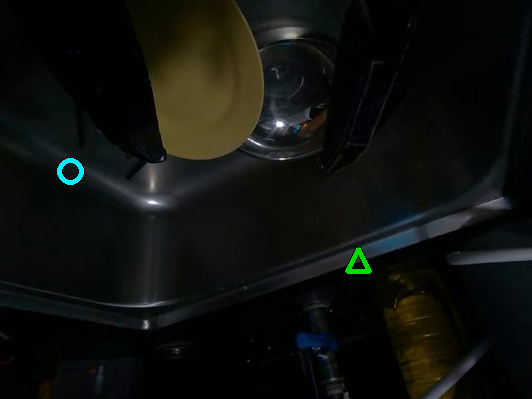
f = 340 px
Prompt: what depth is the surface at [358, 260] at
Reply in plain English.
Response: I'd estimate 41.0 cm.

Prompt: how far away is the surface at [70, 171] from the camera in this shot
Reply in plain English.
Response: Somewhere near 46.2 cm.

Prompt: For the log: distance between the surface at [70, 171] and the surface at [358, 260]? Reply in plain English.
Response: My estimate is 40.2 cm.

